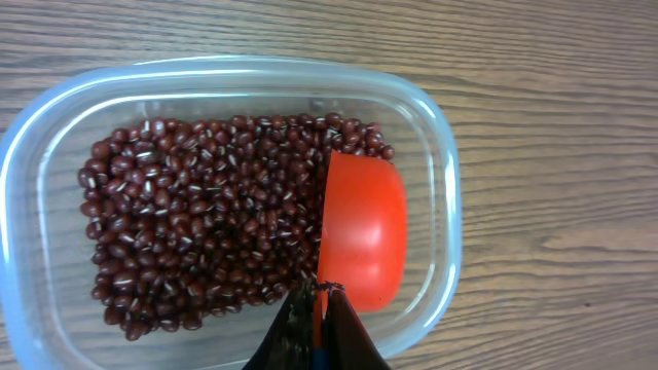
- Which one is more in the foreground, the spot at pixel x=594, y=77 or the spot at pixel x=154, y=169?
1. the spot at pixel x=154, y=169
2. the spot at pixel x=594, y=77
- 1
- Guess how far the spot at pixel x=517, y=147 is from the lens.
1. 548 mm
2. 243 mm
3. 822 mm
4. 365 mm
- 2
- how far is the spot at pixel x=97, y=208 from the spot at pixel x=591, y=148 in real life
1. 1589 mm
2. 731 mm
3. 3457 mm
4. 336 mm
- 4
